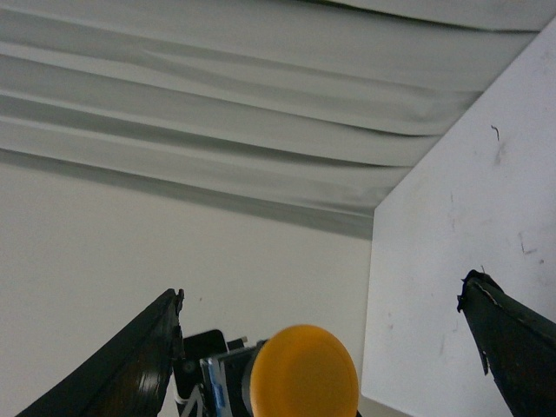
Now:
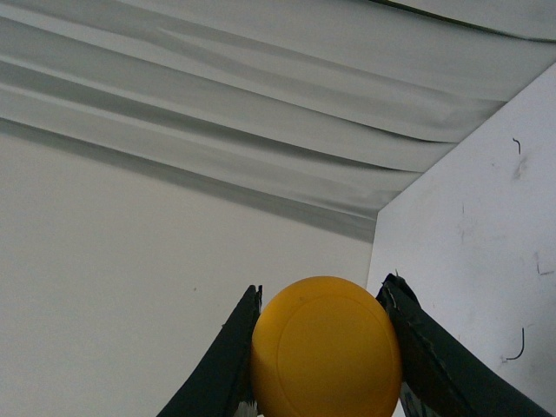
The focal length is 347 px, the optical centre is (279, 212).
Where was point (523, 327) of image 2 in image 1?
hidden
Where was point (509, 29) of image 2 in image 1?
[474, 23]
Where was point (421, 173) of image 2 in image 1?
[411, 167]
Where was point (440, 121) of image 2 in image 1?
[423, 115]
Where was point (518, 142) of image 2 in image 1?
[496, 129]
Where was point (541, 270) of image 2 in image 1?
[526, 249]
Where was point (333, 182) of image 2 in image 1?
[326, 184]
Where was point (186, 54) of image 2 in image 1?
[172, 72]
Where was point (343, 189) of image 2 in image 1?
[337, 190]
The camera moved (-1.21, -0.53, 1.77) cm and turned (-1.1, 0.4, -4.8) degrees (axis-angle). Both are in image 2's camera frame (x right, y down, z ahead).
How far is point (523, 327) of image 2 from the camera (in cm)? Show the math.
In image 1: hidden, so can't triangulate
Estimated depth ≈ 38.2 cm
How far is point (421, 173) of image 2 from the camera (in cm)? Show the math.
In image 1: (411, 167)
Lens distortion: small
Corrected for the turn = (411, 167) rotated by (1.1, -0.4, 4.8) degrees = (412, 171)
Disparity in x = 412 - 421 = -9 px, too small to triangulate
Estimated depth ≈ 72.9 cm
